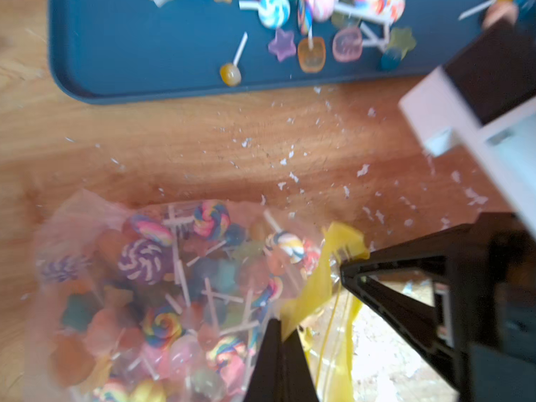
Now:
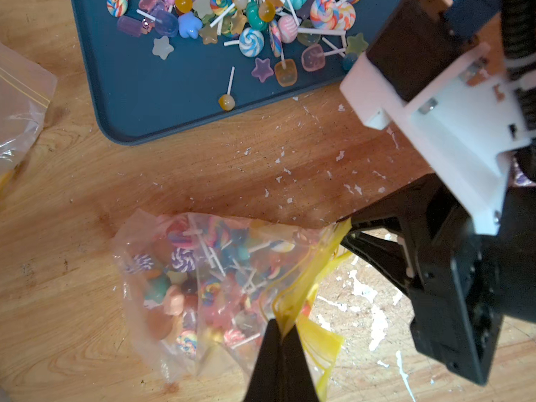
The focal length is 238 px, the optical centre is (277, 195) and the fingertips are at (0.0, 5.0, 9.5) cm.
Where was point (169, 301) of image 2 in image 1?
[95, 332]
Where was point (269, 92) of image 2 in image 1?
[287, 75]
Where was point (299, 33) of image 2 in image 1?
[335, 11]
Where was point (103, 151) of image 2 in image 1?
[51, 105]
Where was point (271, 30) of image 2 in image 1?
out of view
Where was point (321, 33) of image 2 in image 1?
[362, 16]
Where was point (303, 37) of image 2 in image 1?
[338, 17]
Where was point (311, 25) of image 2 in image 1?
[352, 3]
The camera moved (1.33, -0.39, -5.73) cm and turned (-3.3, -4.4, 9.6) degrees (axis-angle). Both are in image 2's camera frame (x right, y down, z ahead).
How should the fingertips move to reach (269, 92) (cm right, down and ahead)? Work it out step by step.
Match in image 1: (287, 75)
Lens distortion: small
Corrected for the turn = (287, 75) rotated by (3.3, 4.4, -9.6) degrees = (284, 55)
Disparity in y = 55 - 92 = -37 px
Pixels from centre = 55 - 195 = -140 px
Depth = (focal length × move down - pixels from centre × move ahead) / disparity = (238 × (-0.39) - (-140) × (-5.73)) / (-37) = (-92.82 - 802.2) / (-37) = -895.02 / (-37) = 24.2 cm
Right of the camera ≈ -0.8 cm
Down from the camera ≈ -9.8 cm
From the fingertips = (right, down, depth) - fingertips = (-0.8, -9.8, 24.2) - (0.0, 5.0, 9.5) = (-0.8, -14.8, 14.7) cm
Is that point where the fingertips would close? no
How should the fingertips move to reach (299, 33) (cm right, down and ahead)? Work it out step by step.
Match in image 1: (335, 11)
Lens distortion: small
Corrected for the turn = (335, 11) rotated by (3.3, 4.4, -9.6) degrees = (323, -25)
Disparity in y = -25 - 33 = -58 px
Pixels from centre = -25 - 195 = -220 px
Depth = (focal length × move down - pixels from centre × move ahead) / disparity = (238 × (-0.39) - (-220) × (-5.73)) / (-58) = (-92.82 - 1260.6) / (-58) = -1353.42 / (-58) = 23.3 cm
Right of the camera ≈ 2.1 cm
Down from the camera ≈ -14.9 cm
From the fingertips = (right, down, depth) - fingertips = (2.1, -14.9, 23.3) - (0.0, 5.0, 9.5) = (2.1, -19.9, 13.8) cm
Is that point where the fingertips would close? no
